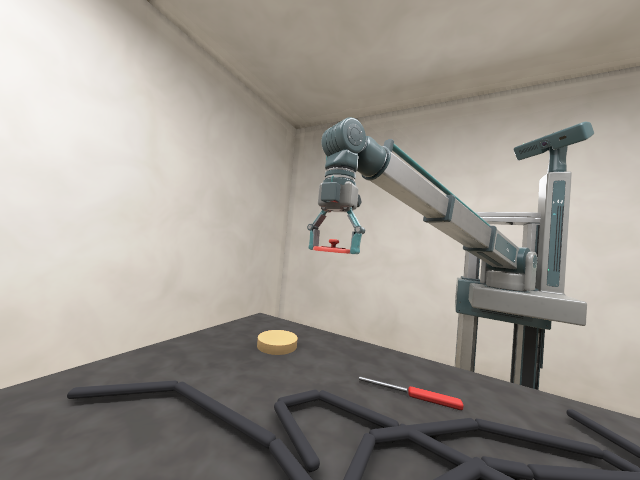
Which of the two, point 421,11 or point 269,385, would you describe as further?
point 421,11

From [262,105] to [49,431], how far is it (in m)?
2.906

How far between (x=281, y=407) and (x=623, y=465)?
0.451m

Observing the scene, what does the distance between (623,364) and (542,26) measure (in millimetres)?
2394

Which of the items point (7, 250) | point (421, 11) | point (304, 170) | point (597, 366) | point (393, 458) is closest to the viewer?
point (393, 458)

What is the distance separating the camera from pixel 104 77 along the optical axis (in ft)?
4.710

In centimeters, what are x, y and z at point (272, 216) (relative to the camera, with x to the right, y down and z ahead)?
(-58.0, -28.7, 289.1)

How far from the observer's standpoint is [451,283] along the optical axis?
7.307ft

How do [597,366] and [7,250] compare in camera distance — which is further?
[597,366]

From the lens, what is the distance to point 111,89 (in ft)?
4.817

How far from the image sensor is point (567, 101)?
6.330 feet

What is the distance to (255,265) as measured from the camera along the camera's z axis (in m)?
2.689

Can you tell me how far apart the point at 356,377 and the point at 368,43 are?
2197mm

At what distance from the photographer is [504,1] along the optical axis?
1.406 metres

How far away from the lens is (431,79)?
2.079 meters

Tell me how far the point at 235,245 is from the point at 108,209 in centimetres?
106.4

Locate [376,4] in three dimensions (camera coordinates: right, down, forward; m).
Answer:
(0.356, -1.482, 1.490)

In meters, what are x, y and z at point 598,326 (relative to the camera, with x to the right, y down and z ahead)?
(2.076, 0.645, 1.765)

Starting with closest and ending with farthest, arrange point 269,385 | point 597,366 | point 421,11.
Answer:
point 269,385 < point 421,11 < point 597,366

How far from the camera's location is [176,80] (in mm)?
1802

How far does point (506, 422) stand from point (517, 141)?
8.136 feet

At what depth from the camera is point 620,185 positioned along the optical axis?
1.760 m

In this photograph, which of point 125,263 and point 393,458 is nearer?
point 393,458
